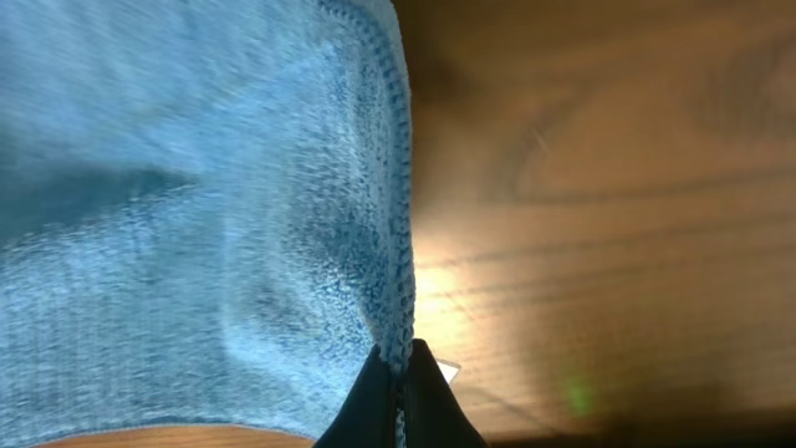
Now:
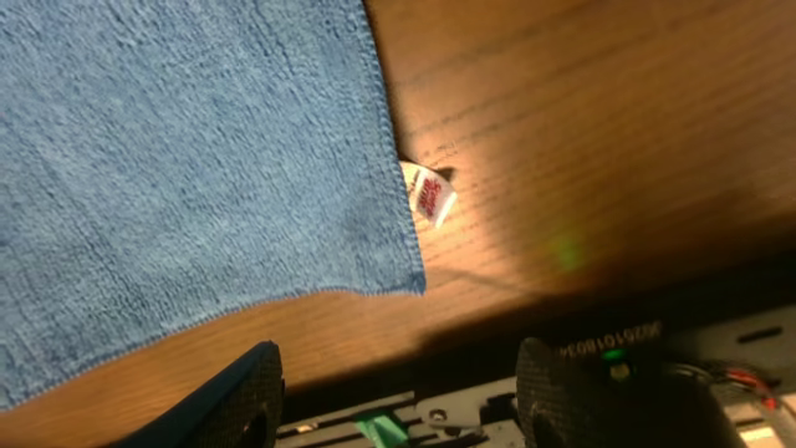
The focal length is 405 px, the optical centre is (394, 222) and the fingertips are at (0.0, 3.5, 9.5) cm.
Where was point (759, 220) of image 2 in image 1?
[738, 412]
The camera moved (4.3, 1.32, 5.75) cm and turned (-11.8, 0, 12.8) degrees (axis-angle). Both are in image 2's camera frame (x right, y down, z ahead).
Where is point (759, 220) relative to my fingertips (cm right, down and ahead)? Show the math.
Same point in image 1: (738, 412)
Lens distortion: small, but the shift is too small to rely on once the turn is undone
Depth: about 16.6 cm
Right of the camera: about 15.2 cm
Down from the camera: about -0.1 cm
Offset = (right, down, depth) - fingertips = (15.2, -0.1, 16.6) - (0.0, 3.5, 9.5) = (15.2, -3.6, 7.1) cm
Is that point where the fingertips would close? no
